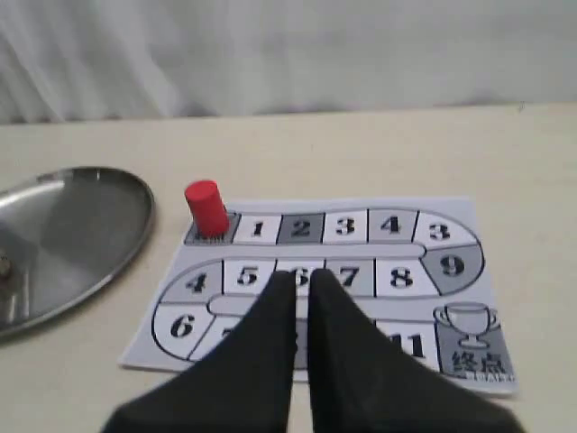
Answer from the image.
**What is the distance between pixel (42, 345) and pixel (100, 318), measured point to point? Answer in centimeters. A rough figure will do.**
5 cm

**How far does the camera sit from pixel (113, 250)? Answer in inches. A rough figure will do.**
18 in

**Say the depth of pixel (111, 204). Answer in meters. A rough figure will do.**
0.53 m

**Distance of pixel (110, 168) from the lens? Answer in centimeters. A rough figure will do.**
57 cm

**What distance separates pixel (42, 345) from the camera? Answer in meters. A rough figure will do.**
0.39 m

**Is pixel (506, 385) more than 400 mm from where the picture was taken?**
nope

